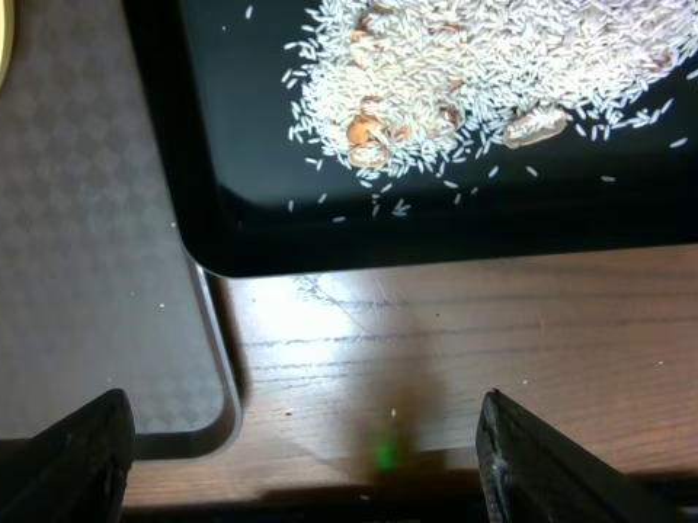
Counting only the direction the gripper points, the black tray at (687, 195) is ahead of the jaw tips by fifteen centimetres.
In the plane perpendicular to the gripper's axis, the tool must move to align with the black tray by nineteen centimetres to the right and one centimetre up.
